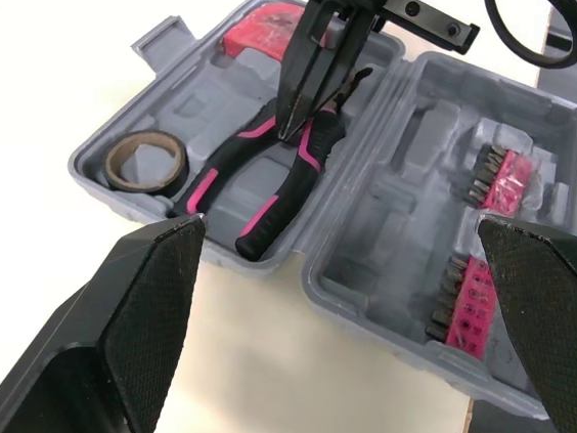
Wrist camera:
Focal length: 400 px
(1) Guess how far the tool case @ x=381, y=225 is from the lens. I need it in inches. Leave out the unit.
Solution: 8.3
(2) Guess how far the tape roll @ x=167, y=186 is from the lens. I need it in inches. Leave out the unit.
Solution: 8.1
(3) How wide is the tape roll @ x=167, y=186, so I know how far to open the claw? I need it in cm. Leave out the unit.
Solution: 4.4
